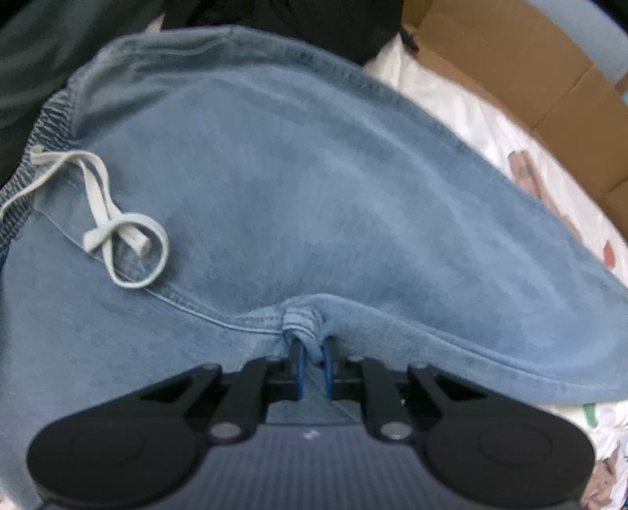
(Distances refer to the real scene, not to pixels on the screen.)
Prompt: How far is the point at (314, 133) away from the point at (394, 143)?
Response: 6.7 centimetres

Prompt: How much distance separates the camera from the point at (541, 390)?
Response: 18.4 centimetres

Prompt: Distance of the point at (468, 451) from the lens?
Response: 4.8 centimetres

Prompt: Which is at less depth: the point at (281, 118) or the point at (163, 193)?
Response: the point at (163, 193)

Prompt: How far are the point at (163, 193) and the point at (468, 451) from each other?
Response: 20.6 centimetres

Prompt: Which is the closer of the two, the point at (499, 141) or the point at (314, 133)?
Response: the point at (314, 133)

